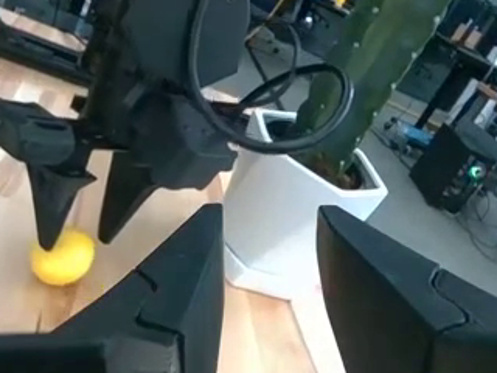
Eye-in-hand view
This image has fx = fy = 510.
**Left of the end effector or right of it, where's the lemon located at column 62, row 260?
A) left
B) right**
A)

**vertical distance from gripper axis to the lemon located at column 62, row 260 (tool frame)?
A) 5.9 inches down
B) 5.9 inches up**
A)

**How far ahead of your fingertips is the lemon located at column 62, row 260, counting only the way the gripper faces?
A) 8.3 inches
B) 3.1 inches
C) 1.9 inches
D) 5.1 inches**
A)

